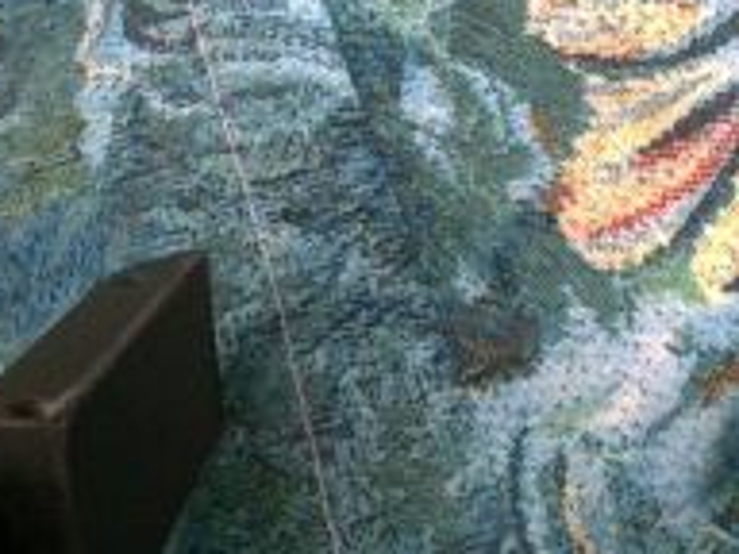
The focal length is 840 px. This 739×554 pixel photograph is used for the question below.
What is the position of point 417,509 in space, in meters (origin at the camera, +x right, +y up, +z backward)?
(0.005, -0.025, -0.089)

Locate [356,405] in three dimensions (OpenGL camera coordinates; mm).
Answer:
(-1, -14, -92)

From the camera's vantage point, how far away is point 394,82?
0.335 feet

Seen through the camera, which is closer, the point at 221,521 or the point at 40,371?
the point at 40,371

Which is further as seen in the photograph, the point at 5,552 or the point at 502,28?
the point at 502,28

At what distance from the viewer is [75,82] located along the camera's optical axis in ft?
0.351

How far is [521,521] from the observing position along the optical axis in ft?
0.287

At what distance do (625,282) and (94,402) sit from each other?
5.7 cm

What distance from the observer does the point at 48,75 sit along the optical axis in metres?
0.108

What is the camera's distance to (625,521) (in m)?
0.086

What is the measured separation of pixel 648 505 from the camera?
3.40 inches

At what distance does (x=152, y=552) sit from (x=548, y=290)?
48 millimetres

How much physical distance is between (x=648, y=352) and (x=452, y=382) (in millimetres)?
22

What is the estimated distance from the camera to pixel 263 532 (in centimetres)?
9.0

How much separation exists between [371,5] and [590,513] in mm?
67

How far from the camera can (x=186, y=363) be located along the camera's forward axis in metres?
0.083

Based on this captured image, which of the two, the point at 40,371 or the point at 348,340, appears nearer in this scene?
the point at 40,371

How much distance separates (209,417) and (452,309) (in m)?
0.028

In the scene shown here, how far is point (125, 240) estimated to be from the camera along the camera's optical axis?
0.330 feet

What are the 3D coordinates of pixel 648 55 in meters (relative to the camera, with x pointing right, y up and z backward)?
(0.035, 0.027, -0.099)
